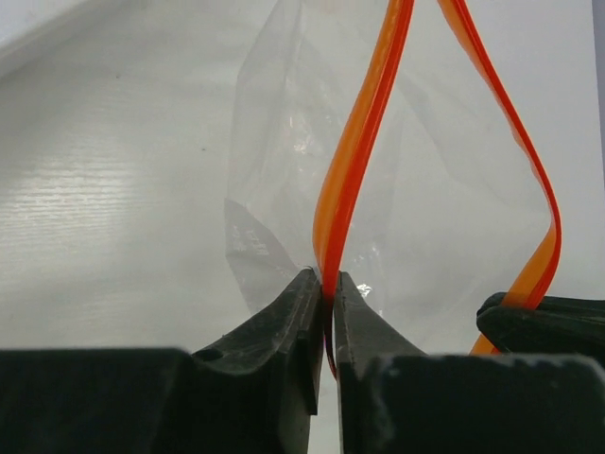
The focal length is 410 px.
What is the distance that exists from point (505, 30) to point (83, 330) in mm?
575

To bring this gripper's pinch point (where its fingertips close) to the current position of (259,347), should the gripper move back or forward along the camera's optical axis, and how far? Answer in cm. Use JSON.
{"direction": "back", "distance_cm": 7.1}

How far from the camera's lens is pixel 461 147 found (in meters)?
0.46

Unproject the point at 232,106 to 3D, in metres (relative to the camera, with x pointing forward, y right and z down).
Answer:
(0.318, -0.052, -0.091)

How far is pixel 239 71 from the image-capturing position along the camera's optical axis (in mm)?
323

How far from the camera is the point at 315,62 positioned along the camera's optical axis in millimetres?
360

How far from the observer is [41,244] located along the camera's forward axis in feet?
0.83

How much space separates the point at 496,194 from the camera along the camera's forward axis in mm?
493

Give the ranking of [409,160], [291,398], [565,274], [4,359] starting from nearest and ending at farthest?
1. [4,359]
2. [291,398]
3. [409,160]
4. [565,274]

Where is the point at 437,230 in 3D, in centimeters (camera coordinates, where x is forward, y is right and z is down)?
(43.1, 14.6, 0.4)

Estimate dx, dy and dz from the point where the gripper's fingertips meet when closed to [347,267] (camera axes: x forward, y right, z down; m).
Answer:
(0.221, 0.032, 0.018)

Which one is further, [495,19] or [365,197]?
[495,19]

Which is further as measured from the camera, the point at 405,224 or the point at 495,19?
the point at 495,19

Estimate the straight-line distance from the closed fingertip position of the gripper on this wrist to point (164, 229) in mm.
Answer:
175

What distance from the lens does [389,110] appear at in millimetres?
403

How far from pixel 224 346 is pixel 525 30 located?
64.1 centimetres

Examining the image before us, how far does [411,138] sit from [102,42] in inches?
11.08

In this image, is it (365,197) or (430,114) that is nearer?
(365,197)

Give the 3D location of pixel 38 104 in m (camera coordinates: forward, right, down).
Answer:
(0.255, -0.154, -0.072)

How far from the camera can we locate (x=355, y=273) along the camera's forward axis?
373 millimetres

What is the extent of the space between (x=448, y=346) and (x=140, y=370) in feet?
1.48

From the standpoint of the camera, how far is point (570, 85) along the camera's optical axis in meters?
0.61

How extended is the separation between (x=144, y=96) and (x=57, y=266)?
0.399ft

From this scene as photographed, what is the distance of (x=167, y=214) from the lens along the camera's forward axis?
0.955 feet

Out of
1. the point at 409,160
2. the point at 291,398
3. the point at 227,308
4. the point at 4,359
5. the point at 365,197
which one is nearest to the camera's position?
the point at 4,359

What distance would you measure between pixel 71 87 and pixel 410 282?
322 mm

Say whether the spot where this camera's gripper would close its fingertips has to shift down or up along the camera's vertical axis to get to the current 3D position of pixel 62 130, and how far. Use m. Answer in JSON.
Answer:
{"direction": "up", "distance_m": 0.076}
